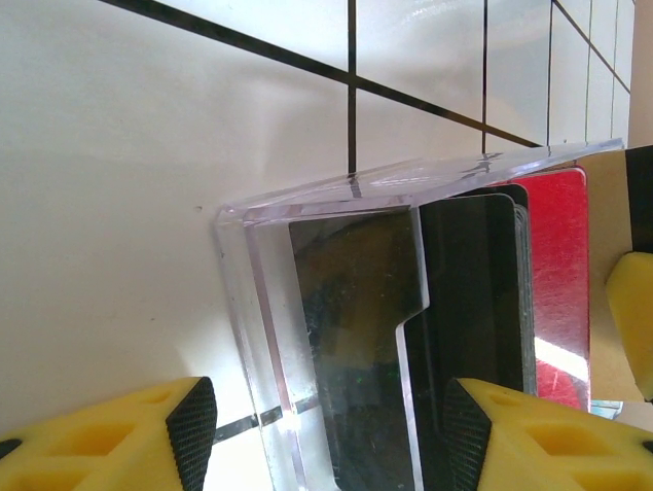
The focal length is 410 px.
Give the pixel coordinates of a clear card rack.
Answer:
(255, 309)

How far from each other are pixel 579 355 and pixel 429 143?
0.10 metres

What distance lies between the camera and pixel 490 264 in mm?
102

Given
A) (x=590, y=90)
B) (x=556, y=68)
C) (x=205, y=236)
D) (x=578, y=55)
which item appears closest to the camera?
(x=205, y=236)

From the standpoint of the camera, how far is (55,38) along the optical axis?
0.07 meters

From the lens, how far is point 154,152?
0.09 metres

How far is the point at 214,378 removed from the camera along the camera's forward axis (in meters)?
0.10

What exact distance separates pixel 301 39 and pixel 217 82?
33mm

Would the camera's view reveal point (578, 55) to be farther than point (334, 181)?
Yes

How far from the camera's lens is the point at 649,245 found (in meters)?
0.13

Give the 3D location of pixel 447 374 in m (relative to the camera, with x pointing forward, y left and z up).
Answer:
(0.105, -0.031, -0.033)

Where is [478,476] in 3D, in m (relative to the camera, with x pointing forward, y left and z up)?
(0.075, -0.028, -0.043)

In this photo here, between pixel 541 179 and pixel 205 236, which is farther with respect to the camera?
pixel 541 179

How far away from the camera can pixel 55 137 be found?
7.5 cm

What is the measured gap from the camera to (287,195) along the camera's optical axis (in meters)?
0.11

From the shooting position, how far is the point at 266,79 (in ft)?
0.36

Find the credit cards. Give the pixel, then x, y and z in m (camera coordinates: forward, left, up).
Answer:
(552, 278), at (0.127, -0.071, -0.010)
